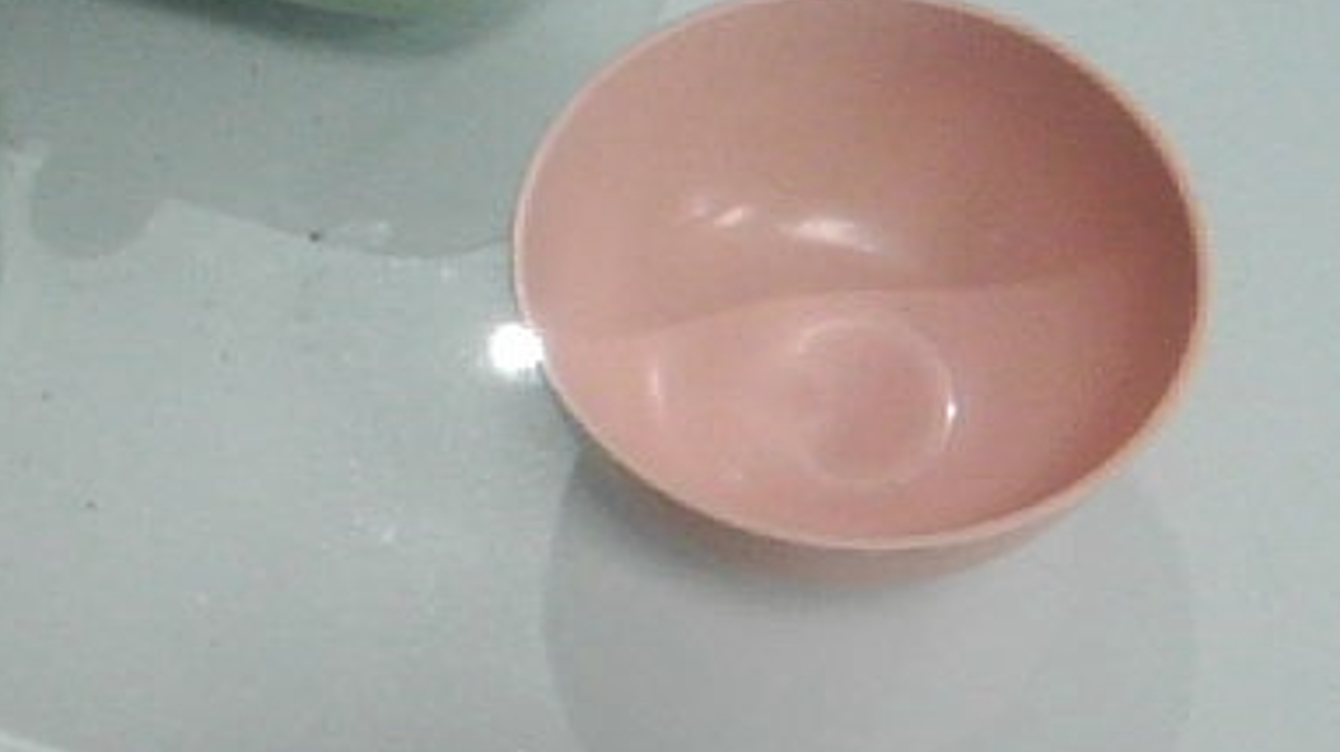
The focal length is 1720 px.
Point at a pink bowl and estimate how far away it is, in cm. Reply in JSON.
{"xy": [862, 253], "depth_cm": 39.5}
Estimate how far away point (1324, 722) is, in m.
0.35
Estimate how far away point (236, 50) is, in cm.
43.5
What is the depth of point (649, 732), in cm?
35.6
